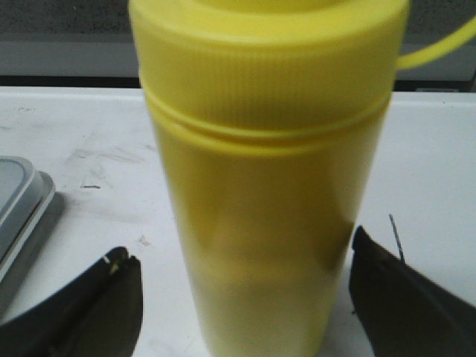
What's the sideways correction so the jaws line up with the bottle?
right 0.4 cm

Could you estimate how far the bottle is from the camera?
7.7 cm

Gripper-frame vertical error to the bottle?
up 5.9 cm

